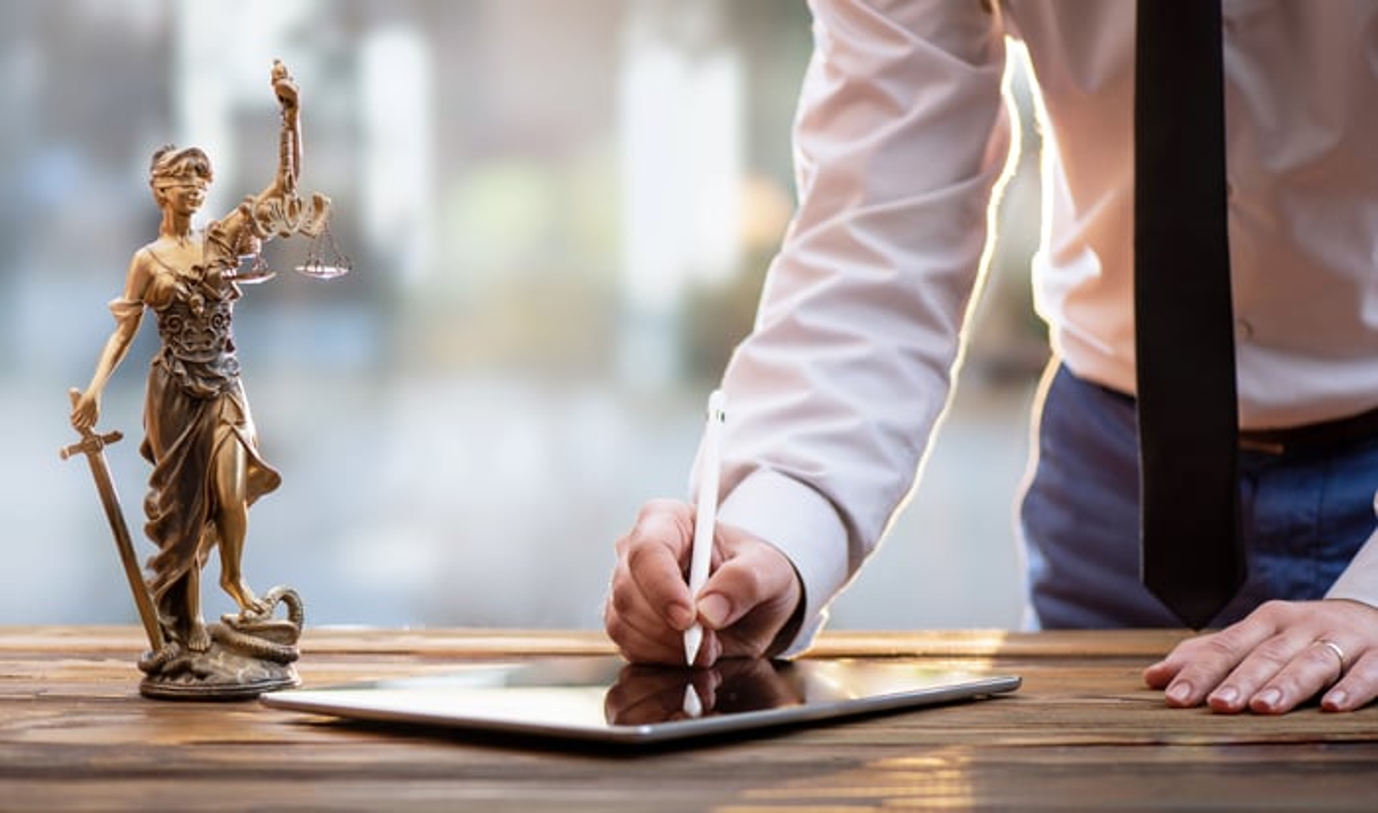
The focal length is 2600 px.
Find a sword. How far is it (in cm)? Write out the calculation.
Pixel: (117, 522)
Edge pixels: (71, 390), (160, 650)
Apparent span = sqrt((160 - 71)^2 + (650 - 390)^2) = 275 px
Physical span: about 11.4 cm
Distance = focal length * physical span / apparent span = 2600 * 11.4 / 275 = 107.8 cm
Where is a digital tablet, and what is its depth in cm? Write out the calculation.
Pixel: (644, 697)
Edge pixels: (266, 703), (1016, 686)
Apparent span = sqrt((1016 - 266)^2 + (703 - 686)^2) = 750 px
Physical span: about 30.4 cm
Distance = focal length * physical span / apparent span = 2600 * 30.4 / 750 = 105.4 cm
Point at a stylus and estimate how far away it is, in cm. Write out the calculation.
Pixel: (705, 514)
Edge pixels: (689, 664), (717, 390)
Apparent span = sqrt((717 - 689)^2 + (664 - 390)^2) = 275 px
Physical span: about 12.5 cm
Distance = focal length * physical span / apparent span = 2600 * 12.5 / 275 = 118.2 cm
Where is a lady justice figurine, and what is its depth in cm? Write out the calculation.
Pixel: (205, 422)
Edge pixels: (193, 693), (276, 67)
Apparent span = sqrt((276 - 193)^2 + (693 - 67)^2) = 631 px
Physical span: about 26.4 cm
Distance = focal length * physical span / apparent span = 2600 * 26.4 / 631 = 108.8 cm
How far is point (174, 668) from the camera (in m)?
1.105
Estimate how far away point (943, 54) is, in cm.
148.7
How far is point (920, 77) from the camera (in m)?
1.491
